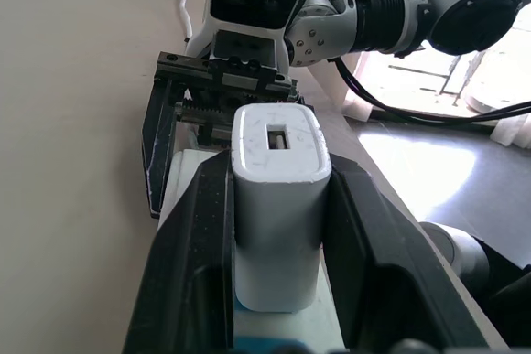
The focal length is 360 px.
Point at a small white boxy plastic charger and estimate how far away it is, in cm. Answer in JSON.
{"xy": [280, 189], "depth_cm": 7.9}
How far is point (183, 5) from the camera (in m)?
0.503
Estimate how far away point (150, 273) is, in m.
0.060
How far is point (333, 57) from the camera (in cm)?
29.9
